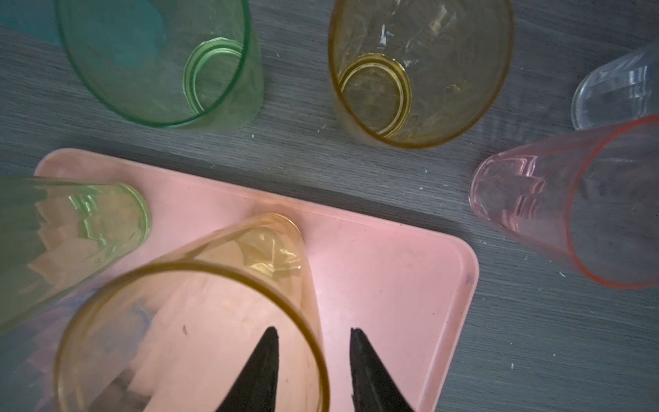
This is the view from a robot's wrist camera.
Gripper should back off from the yellow-green tumbler seen at (71, 228). Down or up in the image?
[A] up
[B] down
Answer: B
compared to the salmon-pink tray seen at (392, 285), is the yellow-green tumbler seen at (71, 228) closer to or farther from the camera?
[A] farther
[B] closer
Answer: B
In the frame, is the salmon-pink tray seen at (392, 285) to the right or to the left of the yellow-green tumbler seen at (71, 228)?
[A] left
[B] right
Answer: B
